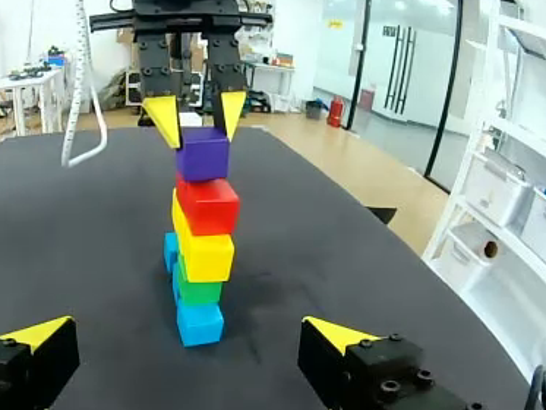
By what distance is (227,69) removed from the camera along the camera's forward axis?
0.21 meters

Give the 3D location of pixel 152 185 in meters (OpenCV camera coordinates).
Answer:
(-0.181, -0.031, 0.446)

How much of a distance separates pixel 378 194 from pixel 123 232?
266.7cm

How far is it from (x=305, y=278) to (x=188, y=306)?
5.77 inches

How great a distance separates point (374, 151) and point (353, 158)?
67.4 cm

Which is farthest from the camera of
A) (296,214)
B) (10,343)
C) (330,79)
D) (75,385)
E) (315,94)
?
(315,94)

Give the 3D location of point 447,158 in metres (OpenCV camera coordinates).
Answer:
(2.078, -0.532, 3.197)

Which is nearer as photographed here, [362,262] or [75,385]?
[75,385]

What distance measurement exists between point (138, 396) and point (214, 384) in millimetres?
57

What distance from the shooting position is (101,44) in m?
3.21

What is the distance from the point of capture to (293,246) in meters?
0.38

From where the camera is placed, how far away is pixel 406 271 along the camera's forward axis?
0.38 m

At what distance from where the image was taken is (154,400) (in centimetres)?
17.4

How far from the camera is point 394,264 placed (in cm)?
39.1

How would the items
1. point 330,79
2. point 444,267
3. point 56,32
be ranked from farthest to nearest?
1. point 330,79
2. point 56,32
3. point 444,267

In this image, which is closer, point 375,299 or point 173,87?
point 173,87

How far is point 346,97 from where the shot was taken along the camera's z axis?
4.62 m

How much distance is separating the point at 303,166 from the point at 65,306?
20.29 inches

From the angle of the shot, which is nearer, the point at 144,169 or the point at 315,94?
the point at 144,169

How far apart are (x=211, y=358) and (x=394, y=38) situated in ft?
14.60

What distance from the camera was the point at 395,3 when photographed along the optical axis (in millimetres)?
3318

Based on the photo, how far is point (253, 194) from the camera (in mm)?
482

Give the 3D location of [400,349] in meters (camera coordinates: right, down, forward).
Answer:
(0.037, 0.038, 0.073)
